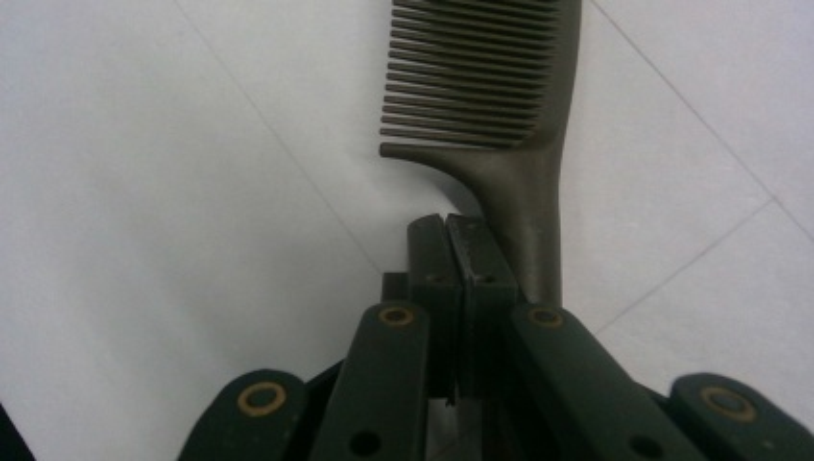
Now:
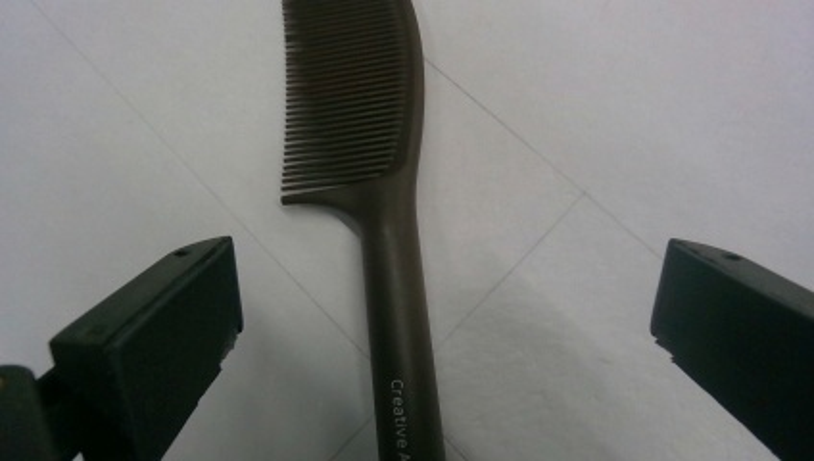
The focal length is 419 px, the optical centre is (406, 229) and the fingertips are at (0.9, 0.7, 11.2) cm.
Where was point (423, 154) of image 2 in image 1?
[569, 124]
